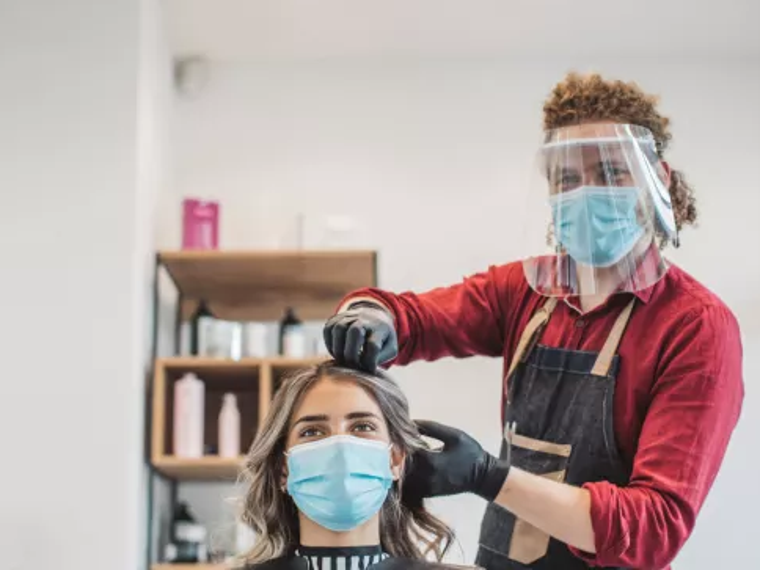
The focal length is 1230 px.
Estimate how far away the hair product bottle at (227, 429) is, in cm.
395.1
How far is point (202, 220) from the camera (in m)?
4.18
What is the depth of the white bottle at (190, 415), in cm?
389.1
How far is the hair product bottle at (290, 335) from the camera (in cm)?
405.5
